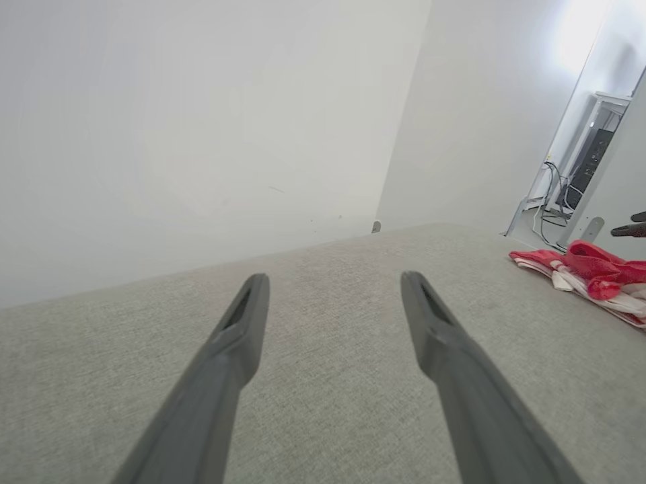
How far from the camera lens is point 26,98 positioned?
0.282 meters

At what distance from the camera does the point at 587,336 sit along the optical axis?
0.272 meters

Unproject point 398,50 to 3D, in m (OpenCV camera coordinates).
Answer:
(0.120, -0.307, 0.507)

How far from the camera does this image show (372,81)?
0.504 meters

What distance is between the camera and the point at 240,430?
0.175m

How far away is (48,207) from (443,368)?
400 millimetres

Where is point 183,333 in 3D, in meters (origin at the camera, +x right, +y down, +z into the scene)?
(-0.097, 0.063, 0.233)

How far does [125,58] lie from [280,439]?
35.4 centimetres

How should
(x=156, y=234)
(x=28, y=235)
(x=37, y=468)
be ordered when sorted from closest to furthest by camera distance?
1. (x=37, y=468)
2. (x=28, y=235)
3. (x=156, y=234)

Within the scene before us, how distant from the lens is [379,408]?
0.193 meters

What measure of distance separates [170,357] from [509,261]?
37.2 centimetres

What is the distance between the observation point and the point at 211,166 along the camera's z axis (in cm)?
41.1

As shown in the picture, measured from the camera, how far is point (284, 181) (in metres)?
0.488

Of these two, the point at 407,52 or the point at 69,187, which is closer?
the point at 69,187

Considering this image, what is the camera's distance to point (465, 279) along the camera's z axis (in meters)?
0.336

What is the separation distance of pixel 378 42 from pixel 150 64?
32.3cm

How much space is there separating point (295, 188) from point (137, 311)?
0.998 feet

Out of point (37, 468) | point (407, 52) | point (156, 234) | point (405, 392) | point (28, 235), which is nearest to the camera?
point (37, 468)

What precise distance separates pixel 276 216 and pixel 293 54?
22.4 cm

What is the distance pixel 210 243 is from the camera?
0.455 meters

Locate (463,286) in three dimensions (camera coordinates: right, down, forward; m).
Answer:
(0.140, 0.044, 0.325)

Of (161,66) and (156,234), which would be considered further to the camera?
(156,234)

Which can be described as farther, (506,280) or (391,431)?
(506,280)
